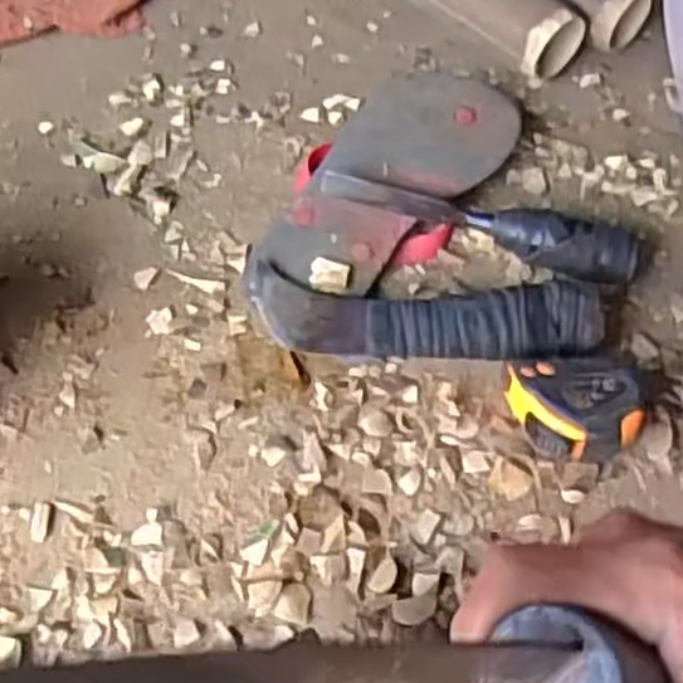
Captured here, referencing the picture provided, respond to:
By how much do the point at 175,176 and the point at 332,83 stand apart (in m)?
0.141

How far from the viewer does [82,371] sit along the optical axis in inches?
23.35

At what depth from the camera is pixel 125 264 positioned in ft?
2.077

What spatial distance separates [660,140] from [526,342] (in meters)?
0.217

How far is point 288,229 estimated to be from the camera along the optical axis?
2.057 feet

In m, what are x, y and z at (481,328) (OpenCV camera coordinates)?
(0.082, -0.009, 0.588)

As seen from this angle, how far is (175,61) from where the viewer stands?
2.365ft

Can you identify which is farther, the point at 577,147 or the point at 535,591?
the point at 577,147

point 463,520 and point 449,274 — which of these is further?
point 449,274

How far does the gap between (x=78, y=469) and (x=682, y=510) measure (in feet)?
1.104

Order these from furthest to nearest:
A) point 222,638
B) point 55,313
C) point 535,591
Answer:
point 55,313, point 222,638, point 535,591

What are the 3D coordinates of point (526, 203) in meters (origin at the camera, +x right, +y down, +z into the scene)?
(0.126, -0.095, 0.674)

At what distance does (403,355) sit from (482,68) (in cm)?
25.5

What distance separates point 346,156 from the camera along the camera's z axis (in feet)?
2.160

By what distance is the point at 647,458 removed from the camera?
58.0cm

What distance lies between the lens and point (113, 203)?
2.145ft

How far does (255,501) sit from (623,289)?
0.880 ft

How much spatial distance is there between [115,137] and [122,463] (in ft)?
0.809

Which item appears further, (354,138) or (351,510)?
(354,138)

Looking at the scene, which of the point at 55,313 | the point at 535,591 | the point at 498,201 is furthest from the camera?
the point at 498,201

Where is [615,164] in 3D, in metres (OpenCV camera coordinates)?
(0.189, -0.124, 0.683)

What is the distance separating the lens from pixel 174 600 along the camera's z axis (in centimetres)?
52.9

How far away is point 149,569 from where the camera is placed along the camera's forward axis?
1.757 ft
